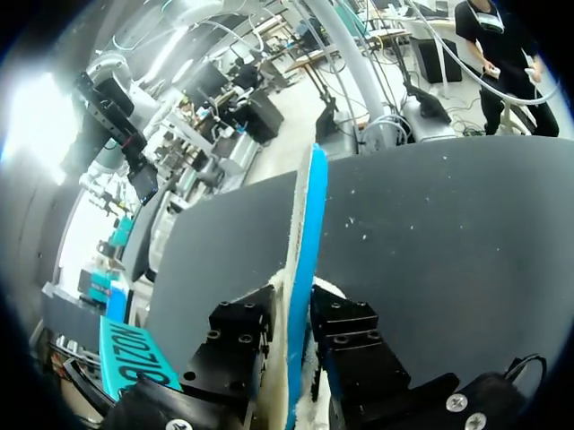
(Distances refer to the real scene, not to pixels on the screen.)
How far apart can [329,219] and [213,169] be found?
2.22m

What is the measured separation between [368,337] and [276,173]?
1669mm

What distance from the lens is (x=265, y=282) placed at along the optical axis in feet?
0.73

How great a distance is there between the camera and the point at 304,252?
89 mm

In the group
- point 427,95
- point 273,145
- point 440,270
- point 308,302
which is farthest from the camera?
point 273,145

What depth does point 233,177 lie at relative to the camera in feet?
6.34

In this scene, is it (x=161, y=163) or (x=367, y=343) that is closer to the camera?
(x=367, y=343)

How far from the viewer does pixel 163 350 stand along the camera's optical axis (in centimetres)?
27.7

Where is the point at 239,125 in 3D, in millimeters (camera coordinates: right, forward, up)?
(-608, 1939, 1094)

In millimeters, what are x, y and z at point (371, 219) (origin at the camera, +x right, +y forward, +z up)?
(81, 184, 1)

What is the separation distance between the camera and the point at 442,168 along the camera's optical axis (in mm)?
156

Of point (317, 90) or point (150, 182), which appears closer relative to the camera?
point (150, 182)

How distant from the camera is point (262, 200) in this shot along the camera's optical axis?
30.5 cm

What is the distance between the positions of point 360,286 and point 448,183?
14.3 cm

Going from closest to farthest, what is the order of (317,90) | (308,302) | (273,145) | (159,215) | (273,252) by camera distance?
(308,302) < (273,252) < (159,215) < (273,145) < (317,90)

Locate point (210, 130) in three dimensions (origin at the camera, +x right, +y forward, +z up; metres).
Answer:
(-1.060, 2.084, 1.163)

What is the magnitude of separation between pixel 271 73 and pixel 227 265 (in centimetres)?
422.3

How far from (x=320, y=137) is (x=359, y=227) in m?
0.89

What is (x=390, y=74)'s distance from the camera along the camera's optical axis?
1480 millimetres

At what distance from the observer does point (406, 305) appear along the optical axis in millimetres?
127

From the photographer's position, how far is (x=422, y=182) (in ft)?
0.54

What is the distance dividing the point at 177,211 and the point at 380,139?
135.9cm

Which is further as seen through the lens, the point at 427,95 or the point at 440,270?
the point at 427,95
